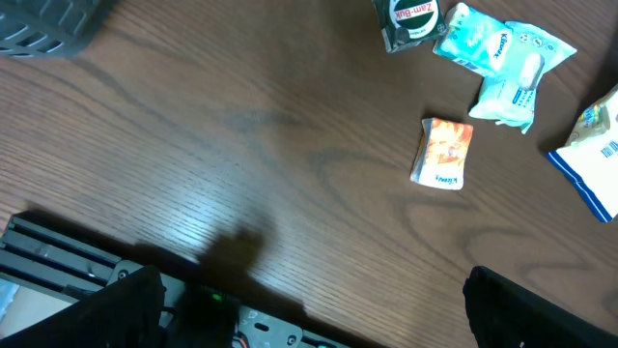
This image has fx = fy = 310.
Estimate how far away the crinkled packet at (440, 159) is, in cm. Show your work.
Actual span ~ 7.0 cm
Edge pixels: (435, 186), (448, 122)
Span in the image = sqrt((448 - 435)**2 + (186 - 122)**2) = 65 px
Depth = focal length * actual span / span in the image = 310 * 7.0 / 65 = 33.4 cm
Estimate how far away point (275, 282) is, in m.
0.35
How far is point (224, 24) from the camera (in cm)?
32.4
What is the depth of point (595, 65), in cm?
39.4
